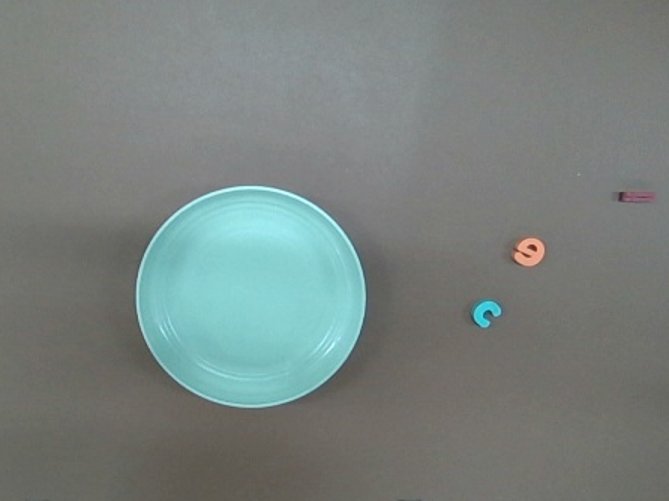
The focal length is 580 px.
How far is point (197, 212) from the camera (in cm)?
49.1
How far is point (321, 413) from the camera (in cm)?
55.3
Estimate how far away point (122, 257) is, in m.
0.516
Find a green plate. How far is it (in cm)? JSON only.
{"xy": [249, 291], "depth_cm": 51.9}
